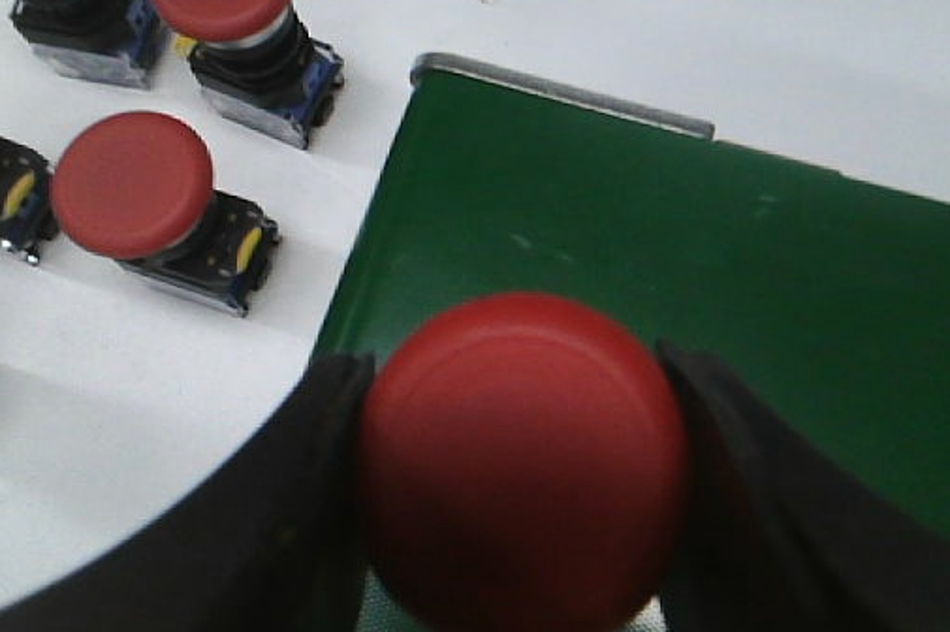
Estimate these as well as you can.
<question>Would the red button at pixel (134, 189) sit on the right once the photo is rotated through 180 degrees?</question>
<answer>Yes</answer>
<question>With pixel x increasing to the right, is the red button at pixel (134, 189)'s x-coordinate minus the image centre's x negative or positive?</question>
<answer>Negative</answer>
